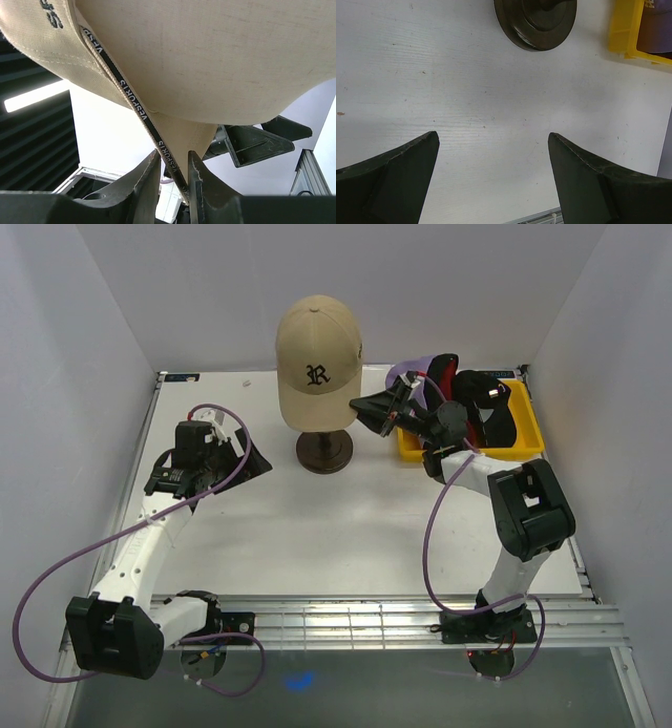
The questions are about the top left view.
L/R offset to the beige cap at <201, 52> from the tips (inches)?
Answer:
Right 0.6 inches.
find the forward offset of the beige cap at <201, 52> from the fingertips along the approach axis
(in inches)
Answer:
1.1 inches.
